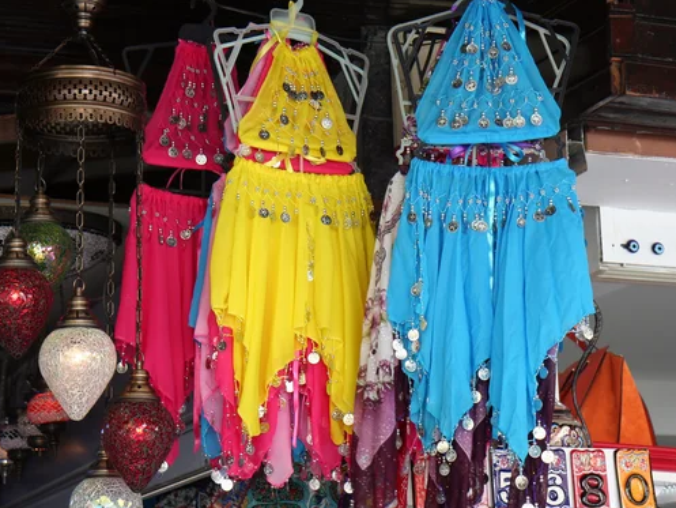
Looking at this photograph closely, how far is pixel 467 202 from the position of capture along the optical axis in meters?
2.96

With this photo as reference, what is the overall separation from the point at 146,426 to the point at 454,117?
1.04 metres

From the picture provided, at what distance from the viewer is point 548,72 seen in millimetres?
3624

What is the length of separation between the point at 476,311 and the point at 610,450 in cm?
78

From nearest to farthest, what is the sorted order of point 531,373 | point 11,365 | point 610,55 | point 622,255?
point 531,373 < point 610,55 < point 622,255 < point 11,365

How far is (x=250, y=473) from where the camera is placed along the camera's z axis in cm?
308

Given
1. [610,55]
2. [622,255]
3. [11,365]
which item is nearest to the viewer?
[610,55]

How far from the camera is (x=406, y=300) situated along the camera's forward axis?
2.90 m

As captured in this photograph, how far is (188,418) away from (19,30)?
6.25ft

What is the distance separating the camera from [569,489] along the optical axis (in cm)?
330

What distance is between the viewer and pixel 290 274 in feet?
10.2

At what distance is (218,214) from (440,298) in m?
0.63

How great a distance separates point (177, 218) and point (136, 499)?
0.79m

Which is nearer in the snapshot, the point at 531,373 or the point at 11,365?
the point at 531,373

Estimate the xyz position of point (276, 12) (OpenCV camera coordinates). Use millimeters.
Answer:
(-166, -651, 3332)

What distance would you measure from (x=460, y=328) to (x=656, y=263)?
4.85 ft

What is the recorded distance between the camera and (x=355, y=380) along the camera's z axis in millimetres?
3098

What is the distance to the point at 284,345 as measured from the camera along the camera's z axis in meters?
3.05

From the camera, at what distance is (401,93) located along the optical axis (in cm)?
356

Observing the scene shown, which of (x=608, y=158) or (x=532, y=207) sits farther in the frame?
(x=608, y=158)

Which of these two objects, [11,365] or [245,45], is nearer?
[245,45]

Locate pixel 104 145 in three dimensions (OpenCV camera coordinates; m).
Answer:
(-0.64, -0.30, 3.37)

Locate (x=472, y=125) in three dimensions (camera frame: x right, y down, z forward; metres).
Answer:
(0.32, -0.31, 2.97)
